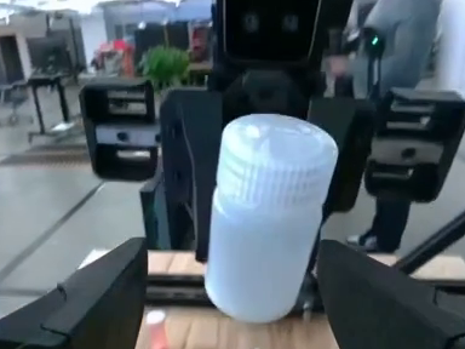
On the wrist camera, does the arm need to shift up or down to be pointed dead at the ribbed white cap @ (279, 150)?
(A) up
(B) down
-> A
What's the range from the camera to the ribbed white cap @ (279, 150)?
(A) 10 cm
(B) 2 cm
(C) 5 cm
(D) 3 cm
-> A
